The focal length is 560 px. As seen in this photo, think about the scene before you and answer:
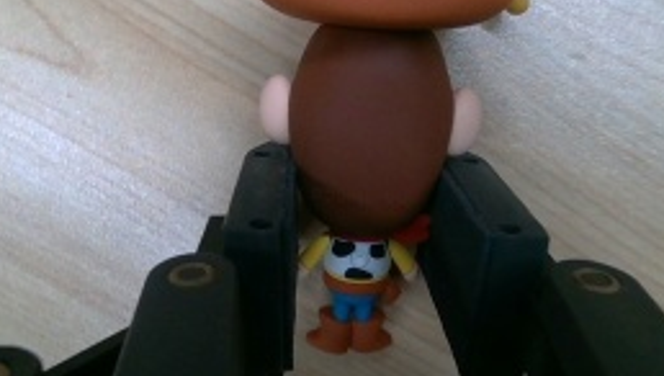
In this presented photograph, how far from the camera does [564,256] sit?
11.4 cm

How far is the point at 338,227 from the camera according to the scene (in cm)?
8.7

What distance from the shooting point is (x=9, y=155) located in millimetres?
109

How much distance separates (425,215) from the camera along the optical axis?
9.0cm

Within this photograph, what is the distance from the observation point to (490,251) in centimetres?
7.1

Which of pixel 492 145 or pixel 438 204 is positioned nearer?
pixel 438 204

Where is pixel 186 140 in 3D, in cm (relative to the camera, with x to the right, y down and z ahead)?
(-2.9, -0.9, 11.0)

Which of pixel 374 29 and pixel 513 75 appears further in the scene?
pixel 513 75

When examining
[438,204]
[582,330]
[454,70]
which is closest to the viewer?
[582,330]

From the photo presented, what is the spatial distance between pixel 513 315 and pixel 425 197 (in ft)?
0.07

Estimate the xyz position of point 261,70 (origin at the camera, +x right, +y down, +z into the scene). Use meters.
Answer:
(-0.014, -0.023, 0.108)

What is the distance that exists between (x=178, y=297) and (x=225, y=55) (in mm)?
58

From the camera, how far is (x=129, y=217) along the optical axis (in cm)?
11.1

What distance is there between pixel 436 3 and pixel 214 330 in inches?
1.83

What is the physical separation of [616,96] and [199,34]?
0.270 ft

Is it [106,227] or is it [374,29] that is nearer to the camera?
[374,29]

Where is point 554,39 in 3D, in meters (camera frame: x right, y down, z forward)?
(0.043, -0.029, 0.109)

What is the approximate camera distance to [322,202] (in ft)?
0.28

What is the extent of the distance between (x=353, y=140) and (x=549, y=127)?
51 mm

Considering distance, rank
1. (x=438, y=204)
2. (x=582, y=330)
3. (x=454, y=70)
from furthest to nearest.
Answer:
(x=454, y=70), (x=438, y=204), (x=582, y=330)

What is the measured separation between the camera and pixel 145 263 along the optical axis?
0.11 m

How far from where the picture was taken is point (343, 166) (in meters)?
0.08
